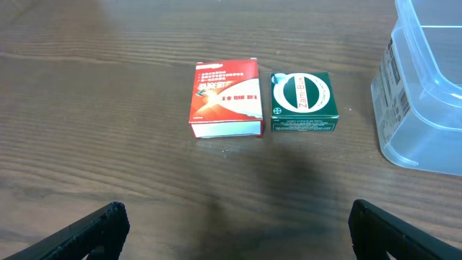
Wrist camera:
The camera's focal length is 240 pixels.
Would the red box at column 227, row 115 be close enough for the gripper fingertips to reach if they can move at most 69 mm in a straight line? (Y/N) N
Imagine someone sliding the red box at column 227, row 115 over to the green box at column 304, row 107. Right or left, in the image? right
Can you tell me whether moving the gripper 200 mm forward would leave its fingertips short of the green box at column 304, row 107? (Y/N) N
